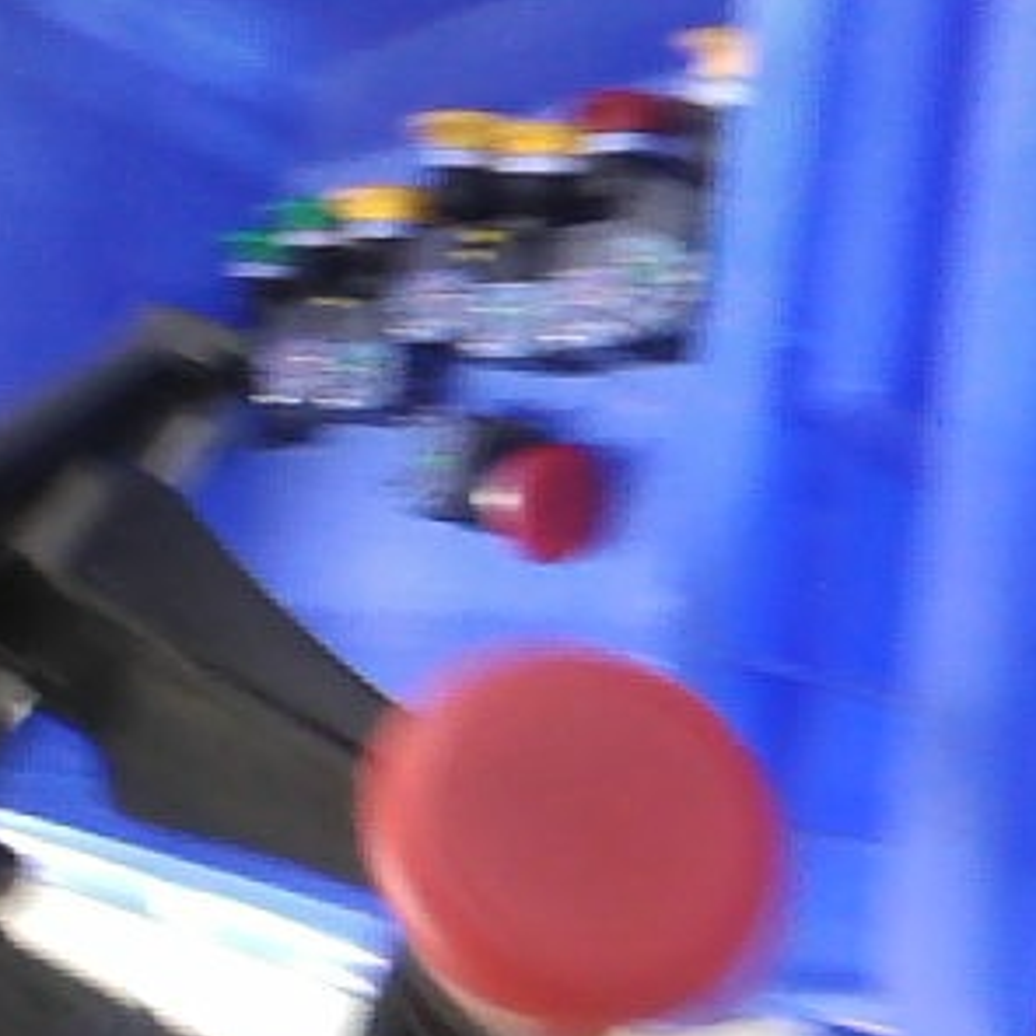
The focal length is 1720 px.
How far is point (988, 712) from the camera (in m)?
0.224
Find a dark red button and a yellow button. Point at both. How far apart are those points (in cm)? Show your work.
Dark red button: pixel (568, 827), depth ≈ 14.4 cm
Yellow button: pixel (383, 201), depth ≈ 59.0 cm
Offset across the image ≈ 17.9 cm
Depth offset = 59.0 - 14.4 = 44.6 cm
Total distance = √(offset across the image² + depth offset²) = √(17.9² + 44.6²) = 48.1 cm
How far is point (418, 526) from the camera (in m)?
0.595
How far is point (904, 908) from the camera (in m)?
0.228
